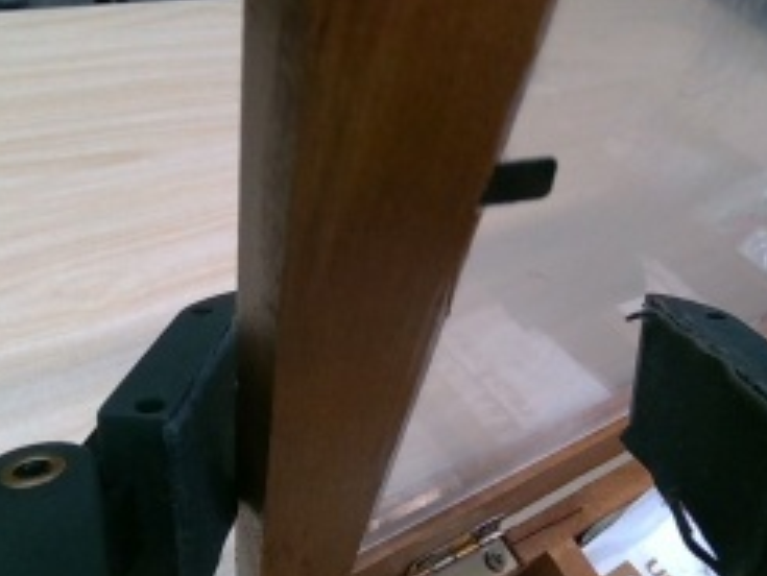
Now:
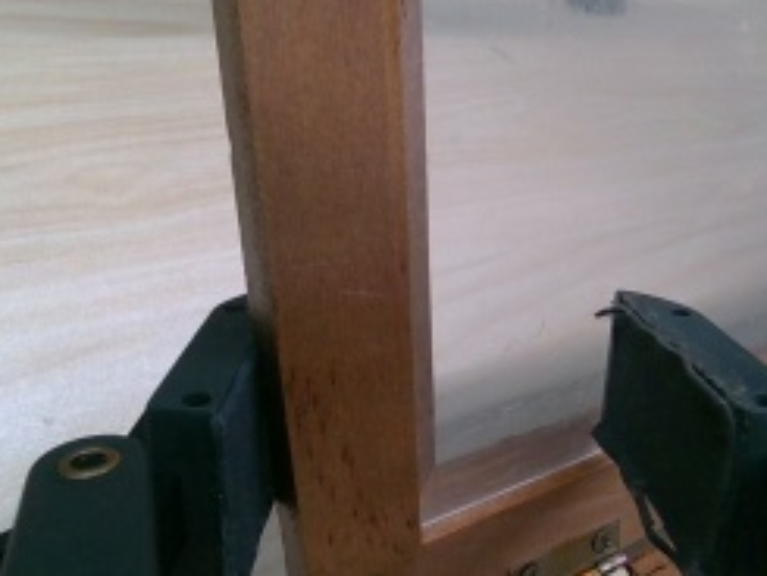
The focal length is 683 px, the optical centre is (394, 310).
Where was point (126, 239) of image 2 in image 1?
[104, 335]
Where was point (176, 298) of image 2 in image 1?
hidden
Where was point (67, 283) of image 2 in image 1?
[57, 377]
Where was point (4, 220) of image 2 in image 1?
[3, 334]
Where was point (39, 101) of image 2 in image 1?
[25, 233]
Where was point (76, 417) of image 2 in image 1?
hidden
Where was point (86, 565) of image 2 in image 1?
on the gripper
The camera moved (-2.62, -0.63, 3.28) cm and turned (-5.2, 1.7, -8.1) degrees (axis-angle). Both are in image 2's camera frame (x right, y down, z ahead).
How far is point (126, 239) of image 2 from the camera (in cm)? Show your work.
In image 1: (104, 335)
Lens distortion: small
Without the rotation = (104, 335) rotated by (5.2, -1.7, 8.1) degrees = (83, 230)
Parallax in x = 83 - 126 = -43 px
Pixels from centre = 83 - 394 = -311 px
Depth = (focal length * move right - pixels from centre * move ahead) / parallax = (683 * (-2.62) - (-311) * 3.28) / (-43) = (-1789.46 - (-1020.08)) / (-43) = -769.38 / (-43) = 17.9 cm
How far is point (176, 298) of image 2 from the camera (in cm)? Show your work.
In image 1: hidden, so can't triangulate
Estimated depth ≈ 17.0 cm
